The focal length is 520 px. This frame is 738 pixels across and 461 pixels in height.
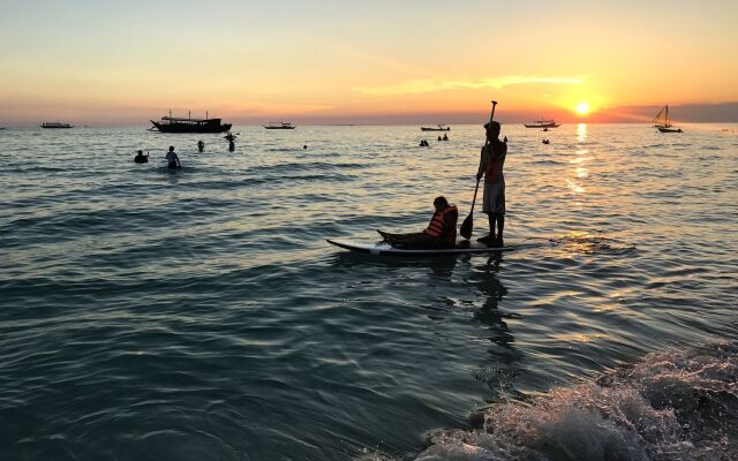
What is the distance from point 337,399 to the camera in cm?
559

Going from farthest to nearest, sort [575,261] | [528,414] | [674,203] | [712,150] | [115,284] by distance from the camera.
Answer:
[712,150], [674,203], [575,261], [115,284], [528,414]

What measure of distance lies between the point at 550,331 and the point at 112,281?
824 cm

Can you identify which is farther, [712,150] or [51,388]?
[712,150]

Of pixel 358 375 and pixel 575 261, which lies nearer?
pixel 358 375

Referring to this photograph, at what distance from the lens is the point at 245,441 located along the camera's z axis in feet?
15.7

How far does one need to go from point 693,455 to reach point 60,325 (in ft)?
27.1

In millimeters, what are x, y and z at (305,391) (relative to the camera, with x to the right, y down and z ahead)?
(-714, 1795, 5797)

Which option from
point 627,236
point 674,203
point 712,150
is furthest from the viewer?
point 712,150

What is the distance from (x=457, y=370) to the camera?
6316 mm

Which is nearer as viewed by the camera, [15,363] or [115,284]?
[15,363]

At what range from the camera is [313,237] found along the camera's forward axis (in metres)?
15.2

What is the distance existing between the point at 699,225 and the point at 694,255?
4817 mm

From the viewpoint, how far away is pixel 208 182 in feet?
100

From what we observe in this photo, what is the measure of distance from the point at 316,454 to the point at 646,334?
5356mm

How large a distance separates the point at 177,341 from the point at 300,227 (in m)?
9.89

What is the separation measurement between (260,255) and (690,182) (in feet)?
89.2

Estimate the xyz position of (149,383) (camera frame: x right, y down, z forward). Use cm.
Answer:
(-253, 176, 598)

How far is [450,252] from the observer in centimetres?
1213

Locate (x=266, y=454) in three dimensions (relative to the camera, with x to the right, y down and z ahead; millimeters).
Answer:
(-903, 1985, 4598)

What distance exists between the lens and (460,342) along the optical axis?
23.7 feet

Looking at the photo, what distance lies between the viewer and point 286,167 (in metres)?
42.7

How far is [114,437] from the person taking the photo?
484 cm
